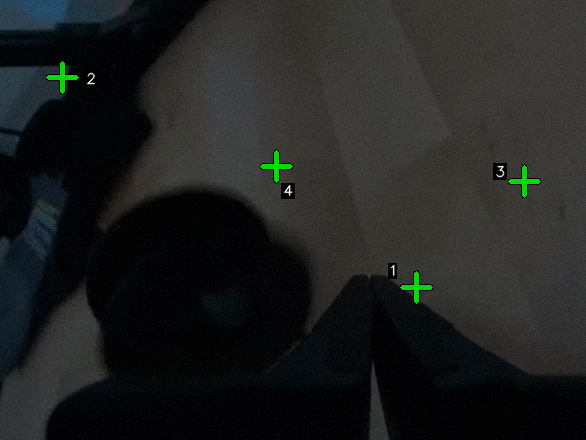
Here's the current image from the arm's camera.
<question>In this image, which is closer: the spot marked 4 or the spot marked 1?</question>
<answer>the spot marked 1</answer>
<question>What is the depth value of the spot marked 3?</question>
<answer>roughly 108 mm</answer>
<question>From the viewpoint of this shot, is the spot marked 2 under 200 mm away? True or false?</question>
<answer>false</answer>
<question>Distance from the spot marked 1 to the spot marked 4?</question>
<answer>roughly 96 mm</answer>
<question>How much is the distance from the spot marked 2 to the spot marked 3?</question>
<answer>roughly 390 mm</answer>
